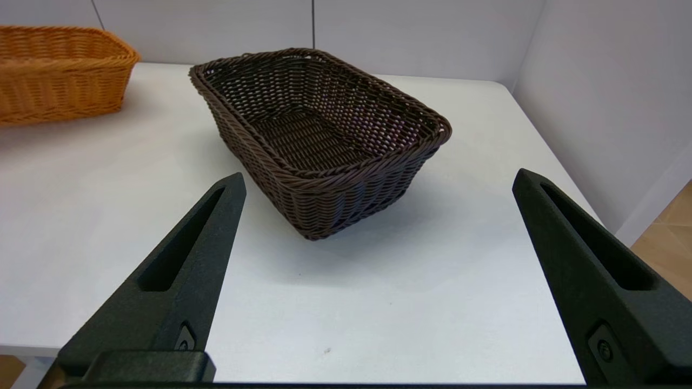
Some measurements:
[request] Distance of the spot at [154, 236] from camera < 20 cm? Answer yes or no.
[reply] no
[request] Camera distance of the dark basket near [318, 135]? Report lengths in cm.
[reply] 49 cm
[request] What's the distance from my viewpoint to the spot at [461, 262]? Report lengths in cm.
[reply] 33 cm
